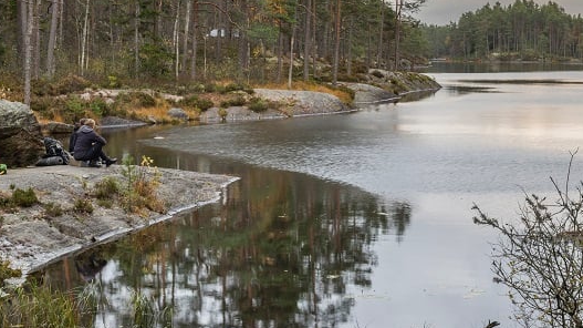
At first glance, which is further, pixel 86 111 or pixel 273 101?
pixel 273 101

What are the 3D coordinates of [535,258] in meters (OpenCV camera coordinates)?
(2.63, 1.02, 7.61)

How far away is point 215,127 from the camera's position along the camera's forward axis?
3776cm

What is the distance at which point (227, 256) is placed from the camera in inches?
545

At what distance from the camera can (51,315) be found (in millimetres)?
9786

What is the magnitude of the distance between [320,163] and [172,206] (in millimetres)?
8537

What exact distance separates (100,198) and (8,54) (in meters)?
40.5

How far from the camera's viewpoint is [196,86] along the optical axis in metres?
45.7

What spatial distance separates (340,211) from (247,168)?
24.1 ft

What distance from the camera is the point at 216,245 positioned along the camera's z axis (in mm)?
14629

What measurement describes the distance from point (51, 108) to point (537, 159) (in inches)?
910

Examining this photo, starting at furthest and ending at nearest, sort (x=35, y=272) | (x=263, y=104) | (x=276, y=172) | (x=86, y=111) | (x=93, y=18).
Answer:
(x=93, y=18), (x=263, y=104), (x=86, y=111), (x=276, y=172), (x=35, y=272)

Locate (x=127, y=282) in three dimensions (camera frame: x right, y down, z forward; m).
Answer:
(-2.81, 2.02, 12.29)

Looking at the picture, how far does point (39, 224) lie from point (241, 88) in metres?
33.0

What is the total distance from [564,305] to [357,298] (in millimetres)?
4415

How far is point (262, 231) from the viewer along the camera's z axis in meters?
15.8

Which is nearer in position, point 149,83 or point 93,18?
point 149,83

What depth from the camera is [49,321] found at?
32.0 feet

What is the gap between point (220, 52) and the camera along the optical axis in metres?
67.7

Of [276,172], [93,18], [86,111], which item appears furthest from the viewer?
[93,18]

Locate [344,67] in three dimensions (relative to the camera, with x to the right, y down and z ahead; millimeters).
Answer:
(5081, -9255, 67828)

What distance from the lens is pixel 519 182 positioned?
21381 mm

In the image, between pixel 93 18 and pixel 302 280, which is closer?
pixel 302 280
